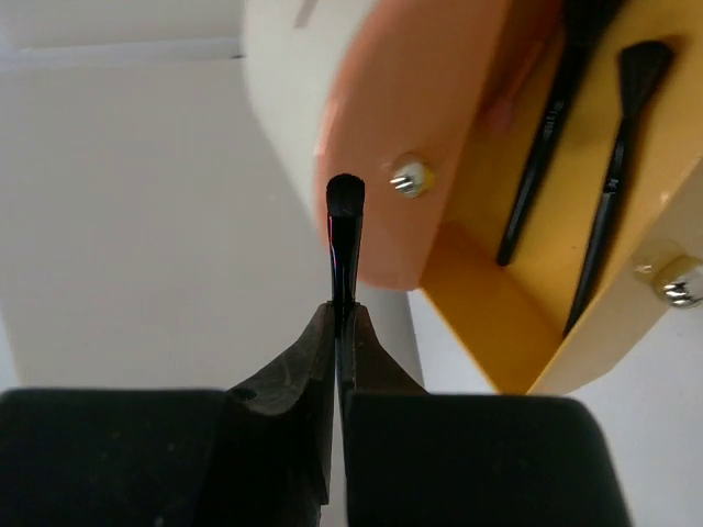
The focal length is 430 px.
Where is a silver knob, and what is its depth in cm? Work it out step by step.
Pixel: (409, 179)
Edge pixels: (400, 192), (427, 166)
Apparent size = √((427 - 400)² + (192 - 166)²) = 37 px
True size ≈ 2.0 cm
Distance from the camera = focal length · true size / apparent size = 430 · 2.0 / 37 = 23.2 cm
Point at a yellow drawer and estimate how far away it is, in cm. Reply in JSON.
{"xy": [494, 302], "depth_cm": 30.4}
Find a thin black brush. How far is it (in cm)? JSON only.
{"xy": [343, 245], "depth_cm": 12.7}
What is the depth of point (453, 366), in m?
0.622
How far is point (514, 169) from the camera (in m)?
0.304
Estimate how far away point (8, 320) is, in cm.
54.4
